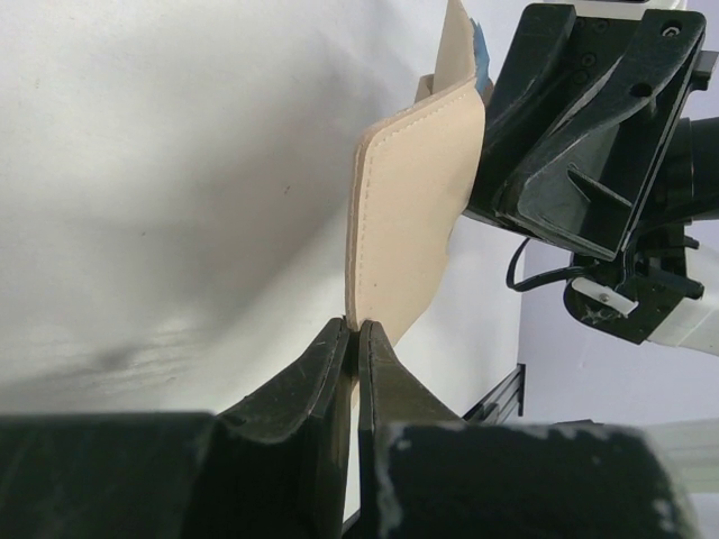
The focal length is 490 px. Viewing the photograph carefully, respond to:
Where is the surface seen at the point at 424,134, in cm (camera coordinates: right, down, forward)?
(1.8, -3.7, 13.4)

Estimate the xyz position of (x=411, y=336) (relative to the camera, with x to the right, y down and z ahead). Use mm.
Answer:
(40, 52, 375)

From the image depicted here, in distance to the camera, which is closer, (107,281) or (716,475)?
(107,281)

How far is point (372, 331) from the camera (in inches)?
5.01

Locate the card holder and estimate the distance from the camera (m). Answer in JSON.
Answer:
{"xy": [403, 225], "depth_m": 0.143}

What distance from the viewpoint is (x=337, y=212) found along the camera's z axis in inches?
10.51

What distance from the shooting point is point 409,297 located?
16.3cm

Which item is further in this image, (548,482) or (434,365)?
(434,365)

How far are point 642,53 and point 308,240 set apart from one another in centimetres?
16.3

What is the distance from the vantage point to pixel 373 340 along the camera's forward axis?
12.0 centimetres

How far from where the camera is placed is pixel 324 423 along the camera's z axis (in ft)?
0.243

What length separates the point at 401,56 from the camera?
12.81 inches

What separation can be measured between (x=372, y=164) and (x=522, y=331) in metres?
0.782

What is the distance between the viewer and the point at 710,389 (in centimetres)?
70.3

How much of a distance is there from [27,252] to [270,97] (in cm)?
11.8

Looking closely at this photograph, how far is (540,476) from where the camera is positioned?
0.102 feet

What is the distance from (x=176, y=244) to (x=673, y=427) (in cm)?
46.8

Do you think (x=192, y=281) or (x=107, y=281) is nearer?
(x=107, y=281)
